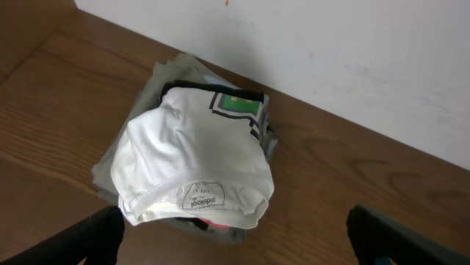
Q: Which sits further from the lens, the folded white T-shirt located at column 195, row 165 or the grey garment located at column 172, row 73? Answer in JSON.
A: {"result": "grey garment"}
